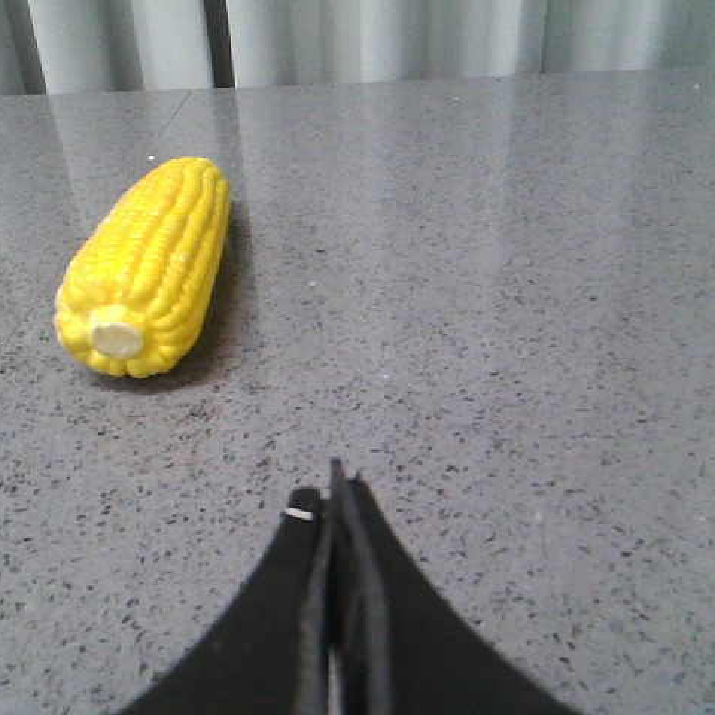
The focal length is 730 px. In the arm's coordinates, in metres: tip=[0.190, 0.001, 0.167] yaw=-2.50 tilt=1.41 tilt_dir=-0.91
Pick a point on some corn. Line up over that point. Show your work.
Corn: at (131, 304)
Going straight down, the gripper lands: below the picture
Gap right in the picture ≈ -0.067 m
Gap up in the picture ≈ 0.130 m
Picture right, in the arm's axes = (cos(yaw), sin(yaw)) = (cos(-2.50), sin(-2.50)) = (-0.801, -0.598)
Picture up, in the arm's axes = (-sin(yaw), cos(yaw)) = (0.598, -0.801)
Move = gap right · picture right + gap up · picture up = -0.067 · (-0.801, -0.598) + 0.130 · (0.598, -0.801) = (0.131, -0.064) m
New position = tip + move = (0.190, 0.001) + (0.131, -0.064) = (0.321, -0.063) m
Distance to move = √(0.131² + (-0.064)²) = 0.146 m
Lined up before moving (within 0.02 m)? 0.146 ≥ 0.02, so no
